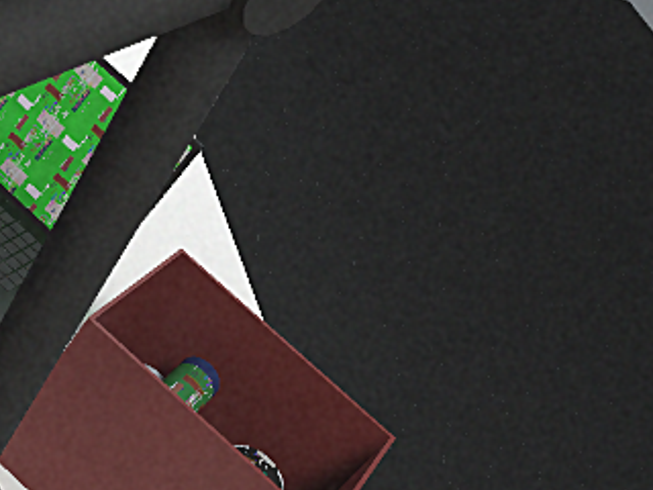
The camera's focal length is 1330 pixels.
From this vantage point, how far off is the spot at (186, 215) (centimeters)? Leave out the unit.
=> 190
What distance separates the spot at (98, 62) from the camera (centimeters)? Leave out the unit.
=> 161
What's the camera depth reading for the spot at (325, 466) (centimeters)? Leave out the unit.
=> 144
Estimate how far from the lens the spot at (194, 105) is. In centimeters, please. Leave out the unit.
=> 83
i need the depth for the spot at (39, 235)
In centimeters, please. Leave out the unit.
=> 164
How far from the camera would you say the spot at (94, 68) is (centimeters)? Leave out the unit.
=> 162
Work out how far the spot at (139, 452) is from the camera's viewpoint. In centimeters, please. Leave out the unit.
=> 128
